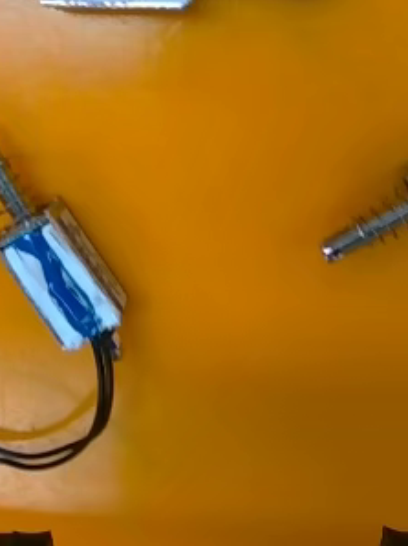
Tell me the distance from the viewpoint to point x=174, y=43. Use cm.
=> 15.4 cm
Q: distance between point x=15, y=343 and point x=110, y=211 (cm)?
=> 4.2 cm
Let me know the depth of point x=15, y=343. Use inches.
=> 7.1 in
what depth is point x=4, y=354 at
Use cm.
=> 18.1 cm
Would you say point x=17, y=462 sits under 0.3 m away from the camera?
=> yes
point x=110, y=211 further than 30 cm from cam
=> no
